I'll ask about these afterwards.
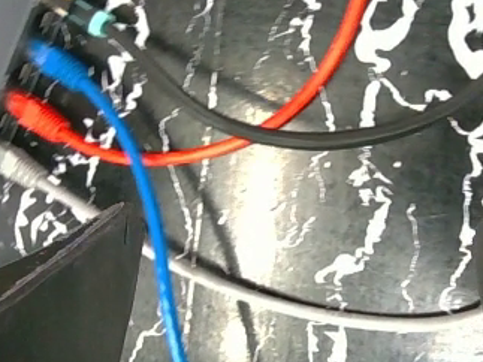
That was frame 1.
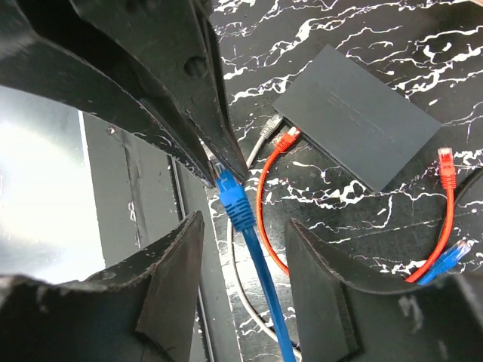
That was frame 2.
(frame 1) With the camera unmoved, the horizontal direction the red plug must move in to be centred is right.
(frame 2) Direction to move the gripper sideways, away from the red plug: left.
